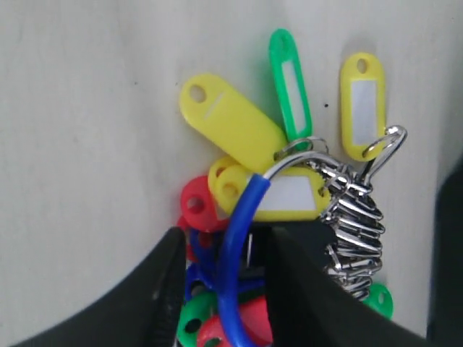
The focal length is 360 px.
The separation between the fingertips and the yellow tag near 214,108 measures 51 millimetres.
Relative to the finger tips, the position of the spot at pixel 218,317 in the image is lower.
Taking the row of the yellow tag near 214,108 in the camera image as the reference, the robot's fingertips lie below it.
